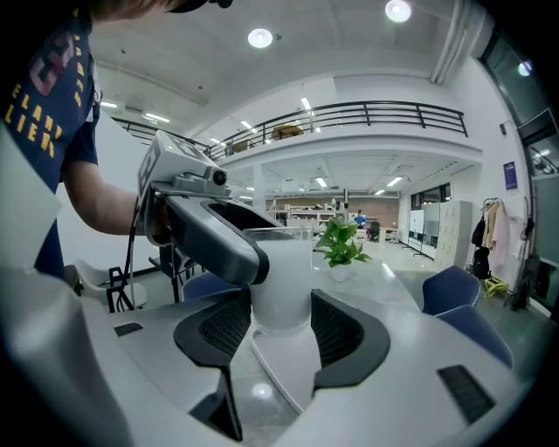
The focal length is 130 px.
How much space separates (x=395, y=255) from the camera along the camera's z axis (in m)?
3.961

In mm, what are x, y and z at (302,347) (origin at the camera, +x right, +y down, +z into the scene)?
(55, 298, 251)

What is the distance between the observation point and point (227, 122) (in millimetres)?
5292

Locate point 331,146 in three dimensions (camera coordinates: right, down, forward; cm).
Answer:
(106.6, -164.0, 240.8)

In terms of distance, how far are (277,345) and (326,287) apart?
1.237 ft

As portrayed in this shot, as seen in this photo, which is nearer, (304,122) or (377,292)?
(377,292)

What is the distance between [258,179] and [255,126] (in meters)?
1.818

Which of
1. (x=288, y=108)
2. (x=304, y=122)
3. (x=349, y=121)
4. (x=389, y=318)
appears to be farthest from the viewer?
(x=288, y=108)

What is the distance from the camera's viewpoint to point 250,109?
4.594 m

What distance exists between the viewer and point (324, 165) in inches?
136.38

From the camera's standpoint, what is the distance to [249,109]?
180.90 inches

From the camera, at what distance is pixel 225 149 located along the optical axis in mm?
4130

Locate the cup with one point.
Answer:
(281, 278)

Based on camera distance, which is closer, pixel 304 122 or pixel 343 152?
pixel 343 152

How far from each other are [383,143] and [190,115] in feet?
23.526

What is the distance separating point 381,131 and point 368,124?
0.475 meters

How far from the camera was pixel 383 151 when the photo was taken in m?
2.036

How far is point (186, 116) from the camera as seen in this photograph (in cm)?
419.3
